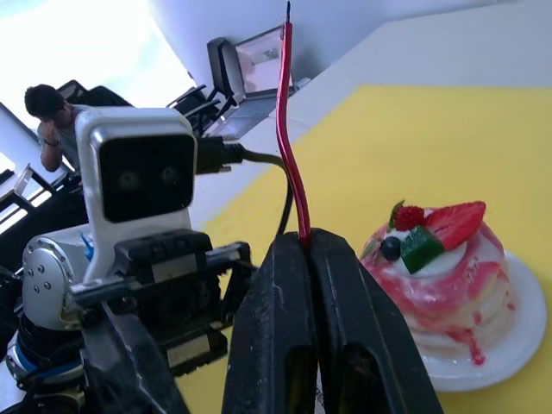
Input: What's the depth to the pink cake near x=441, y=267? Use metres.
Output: about 0.192 metres
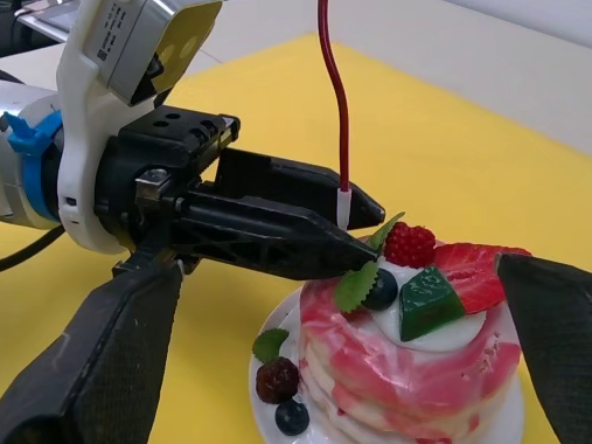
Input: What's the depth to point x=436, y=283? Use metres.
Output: about 0.157 metres
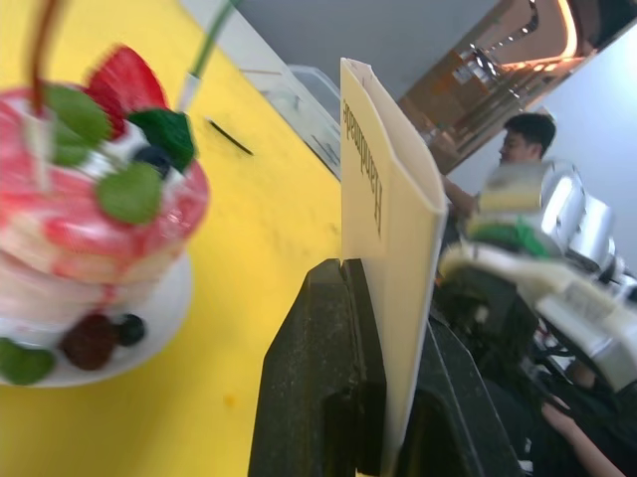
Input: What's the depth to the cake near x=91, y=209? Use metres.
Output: about 0.119 metres
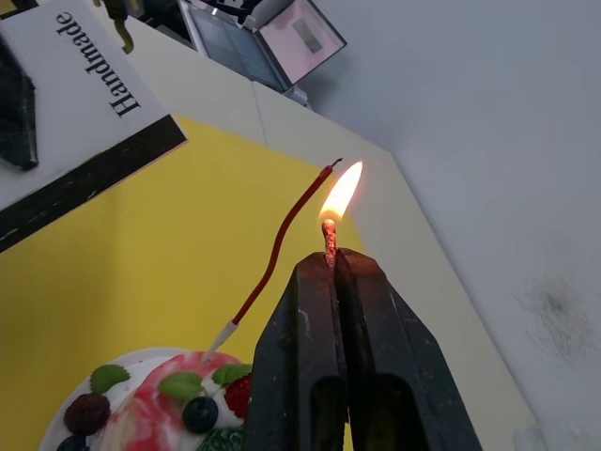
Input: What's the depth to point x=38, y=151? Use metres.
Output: about 0.110 metres
